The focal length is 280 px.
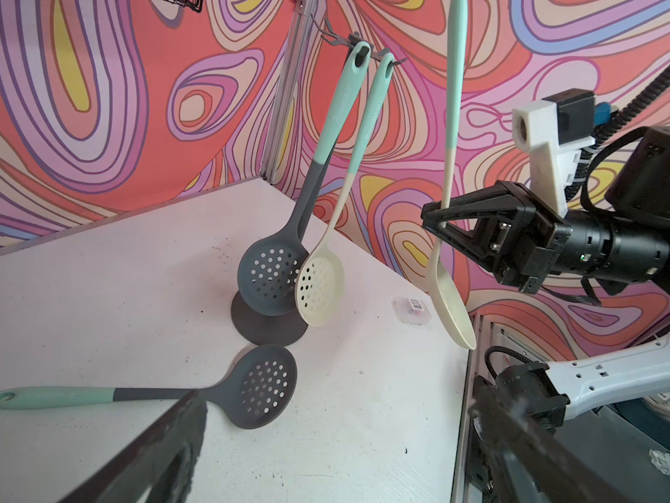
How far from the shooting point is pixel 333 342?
0.516 m

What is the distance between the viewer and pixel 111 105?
0.476m

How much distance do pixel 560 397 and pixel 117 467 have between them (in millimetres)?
509

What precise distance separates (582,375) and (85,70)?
846 mm

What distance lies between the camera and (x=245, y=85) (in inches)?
26.77

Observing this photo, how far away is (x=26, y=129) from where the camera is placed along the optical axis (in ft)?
1.331

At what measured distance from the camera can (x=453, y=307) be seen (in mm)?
286

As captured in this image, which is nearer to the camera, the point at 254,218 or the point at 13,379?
the point at 13,379

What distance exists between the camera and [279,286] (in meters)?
0.412

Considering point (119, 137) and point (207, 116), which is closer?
point (119, 137)

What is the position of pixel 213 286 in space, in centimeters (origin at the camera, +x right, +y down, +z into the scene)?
(-21.9, 5.9, 51.4)

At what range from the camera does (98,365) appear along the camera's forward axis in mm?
365

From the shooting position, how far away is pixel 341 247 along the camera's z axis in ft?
2.466

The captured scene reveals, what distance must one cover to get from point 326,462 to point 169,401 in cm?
21.5

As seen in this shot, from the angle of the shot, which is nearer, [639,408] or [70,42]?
[70,42]

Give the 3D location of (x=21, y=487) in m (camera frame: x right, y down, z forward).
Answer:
(-0.293, 0.206, 0.272)

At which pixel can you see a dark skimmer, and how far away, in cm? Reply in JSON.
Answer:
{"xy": [269, 275], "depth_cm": 40.3}

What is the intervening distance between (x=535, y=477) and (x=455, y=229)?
0.228 metres
